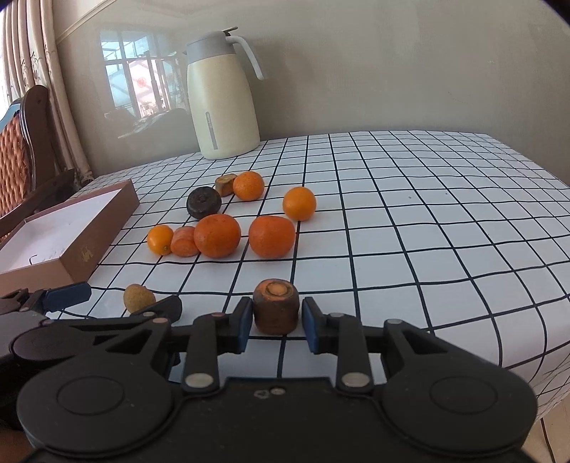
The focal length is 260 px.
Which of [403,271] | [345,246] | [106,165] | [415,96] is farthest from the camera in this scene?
[106,165]

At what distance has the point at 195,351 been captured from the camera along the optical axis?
0.069m

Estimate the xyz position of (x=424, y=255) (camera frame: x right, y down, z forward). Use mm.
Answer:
(120, 11, 198)

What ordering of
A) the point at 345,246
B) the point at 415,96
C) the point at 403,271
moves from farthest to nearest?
1. the point at 415,96
2. the point at 345,246
3. the point at 403,271

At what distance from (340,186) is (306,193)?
88 millimetres

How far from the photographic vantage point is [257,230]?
0.717 feet

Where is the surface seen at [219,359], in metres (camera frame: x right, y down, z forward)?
(-0.037, 0.073, 0.152)

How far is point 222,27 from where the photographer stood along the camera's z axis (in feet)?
1.529

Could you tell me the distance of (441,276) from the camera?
0.174 metres

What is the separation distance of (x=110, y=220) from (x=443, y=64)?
747 millimetres

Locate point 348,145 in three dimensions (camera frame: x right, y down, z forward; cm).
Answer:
(13.3, -18.4, 47.5)

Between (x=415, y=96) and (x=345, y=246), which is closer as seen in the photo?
(x=345, y=246)

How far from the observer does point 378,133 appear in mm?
530

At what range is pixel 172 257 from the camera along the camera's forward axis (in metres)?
0.257

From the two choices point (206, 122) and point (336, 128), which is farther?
point (336, 128)

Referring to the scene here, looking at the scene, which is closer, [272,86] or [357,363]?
[357,363]

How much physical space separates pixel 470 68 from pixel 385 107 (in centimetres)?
27.3

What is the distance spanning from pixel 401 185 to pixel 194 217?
26.0 centimetres

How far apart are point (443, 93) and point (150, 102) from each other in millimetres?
757

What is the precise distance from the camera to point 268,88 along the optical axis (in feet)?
1.801

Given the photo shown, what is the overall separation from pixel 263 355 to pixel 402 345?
100mm

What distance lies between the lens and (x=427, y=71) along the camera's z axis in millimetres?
458

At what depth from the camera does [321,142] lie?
517mm
